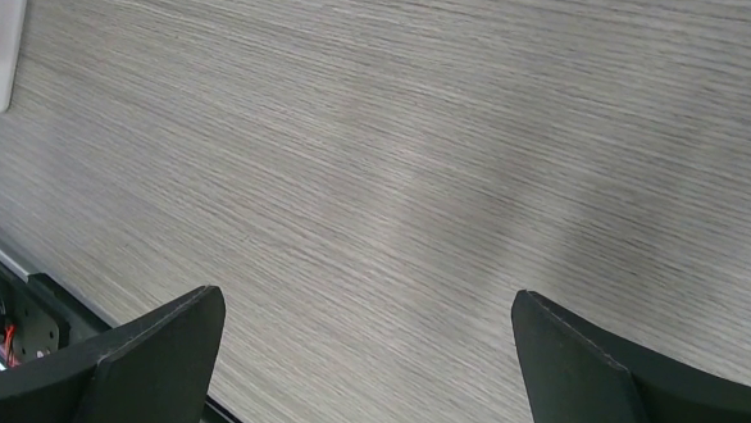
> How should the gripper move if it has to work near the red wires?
It should move slowly and keep its fingers clear so it doesn't snag or pull the wires.
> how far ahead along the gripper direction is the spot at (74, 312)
About 0.13 m.
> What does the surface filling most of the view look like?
A greyish, wood-grain tabletop
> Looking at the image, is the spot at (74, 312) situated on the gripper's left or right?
Left.
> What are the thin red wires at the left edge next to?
The red wires are next to a dark piece of equipment in the lower left.
